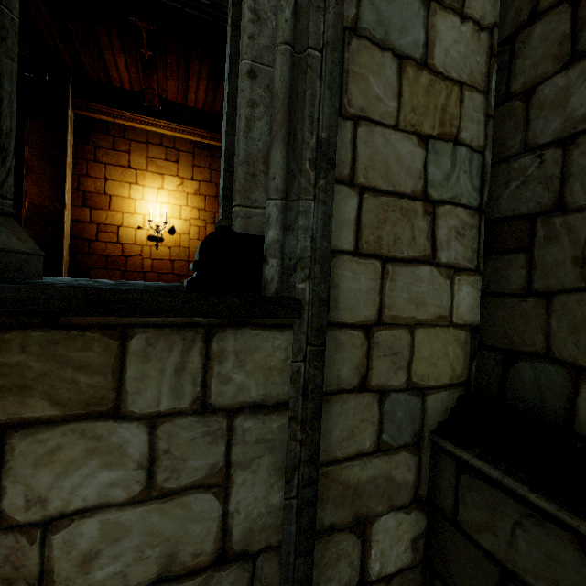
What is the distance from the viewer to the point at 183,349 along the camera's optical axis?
119 centimetres

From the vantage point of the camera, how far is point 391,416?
1.61 metres

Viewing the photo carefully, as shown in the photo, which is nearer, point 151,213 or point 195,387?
point 195,387

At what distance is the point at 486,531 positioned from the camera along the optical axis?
1409 mm

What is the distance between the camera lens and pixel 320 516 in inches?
57.7

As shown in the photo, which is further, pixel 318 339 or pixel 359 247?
pixel 359 247

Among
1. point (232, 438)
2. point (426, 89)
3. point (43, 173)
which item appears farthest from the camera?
point (43, 173)

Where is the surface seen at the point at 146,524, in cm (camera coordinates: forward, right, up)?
(116, -58, -91)

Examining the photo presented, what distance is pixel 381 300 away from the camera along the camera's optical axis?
1.55 metres

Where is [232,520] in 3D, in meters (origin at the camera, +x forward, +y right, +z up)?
(1.29, -0.27, -1.00)

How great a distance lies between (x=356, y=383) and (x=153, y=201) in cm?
753

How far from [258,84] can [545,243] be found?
5.47 feet

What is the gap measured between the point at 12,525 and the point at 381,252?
1815 mm

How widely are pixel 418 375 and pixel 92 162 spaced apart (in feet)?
27.2

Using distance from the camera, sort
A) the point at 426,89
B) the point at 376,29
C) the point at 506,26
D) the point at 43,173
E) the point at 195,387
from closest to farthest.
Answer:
the point at 195,387 → the point at 376,29 → the point at 426,89 → the point at 506,26 → the point at 43,173

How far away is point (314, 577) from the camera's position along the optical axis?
146 centimetres

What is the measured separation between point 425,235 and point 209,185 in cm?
736

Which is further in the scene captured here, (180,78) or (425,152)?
(180,78)

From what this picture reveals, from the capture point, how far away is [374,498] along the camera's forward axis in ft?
5.21

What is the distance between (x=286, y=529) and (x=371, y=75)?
225 centimetres

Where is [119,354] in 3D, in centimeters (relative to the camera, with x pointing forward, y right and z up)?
(109, -65, -23)

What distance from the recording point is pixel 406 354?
5.37 feet

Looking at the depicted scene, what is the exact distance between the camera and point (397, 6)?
1514 mm
